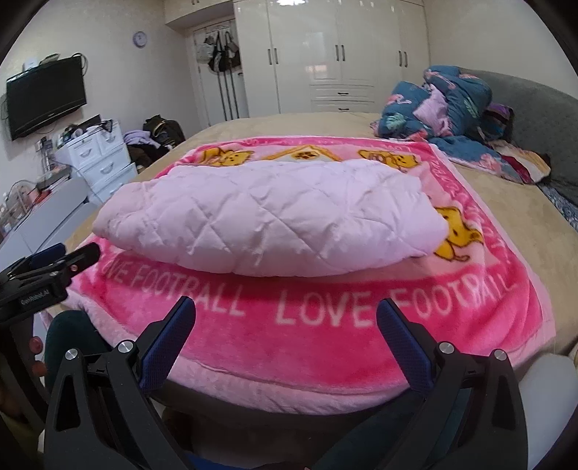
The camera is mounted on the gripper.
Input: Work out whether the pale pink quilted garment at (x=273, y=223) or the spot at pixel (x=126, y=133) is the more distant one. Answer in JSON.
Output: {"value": "spot at pixel (x=126, y=133)"}
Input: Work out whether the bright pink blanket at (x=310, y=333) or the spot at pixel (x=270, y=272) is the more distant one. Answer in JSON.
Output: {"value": "spot at pixel (x=270, y=272)"}
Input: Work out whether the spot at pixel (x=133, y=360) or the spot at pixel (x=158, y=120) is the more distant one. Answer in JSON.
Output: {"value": "spot at pixel (x=158, y=120)"}
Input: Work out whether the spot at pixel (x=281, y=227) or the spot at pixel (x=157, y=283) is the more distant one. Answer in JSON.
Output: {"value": "spot at pixel (x=157, y=283)"}
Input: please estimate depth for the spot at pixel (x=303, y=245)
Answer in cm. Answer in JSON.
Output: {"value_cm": 26.0}
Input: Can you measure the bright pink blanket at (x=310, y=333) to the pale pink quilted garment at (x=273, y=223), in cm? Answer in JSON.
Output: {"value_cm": 14.0}
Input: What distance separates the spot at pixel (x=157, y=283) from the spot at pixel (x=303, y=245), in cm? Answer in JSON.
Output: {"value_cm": 25.2}
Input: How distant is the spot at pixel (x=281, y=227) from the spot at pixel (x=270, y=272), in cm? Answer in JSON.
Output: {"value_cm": 6.2}
